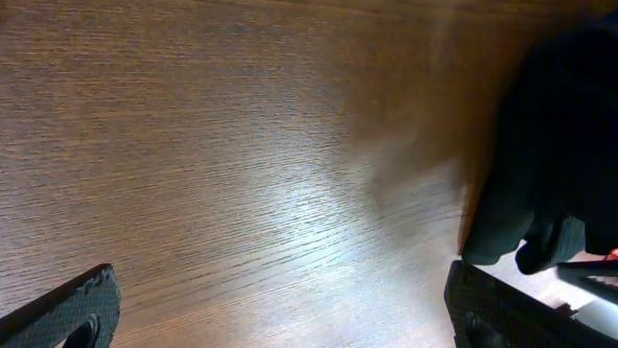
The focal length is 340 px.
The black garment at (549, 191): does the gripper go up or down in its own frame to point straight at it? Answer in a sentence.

It's down.

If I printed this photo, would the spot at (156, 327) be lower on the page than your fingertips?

Yes.

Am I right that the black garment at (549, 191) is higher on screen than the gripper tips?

Yes.

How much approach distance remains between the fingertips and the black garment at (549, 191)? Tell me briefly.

0.149 meters more.

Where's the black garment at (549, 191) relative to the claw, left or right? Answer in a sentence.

It's right for the black garment at (549, 191).

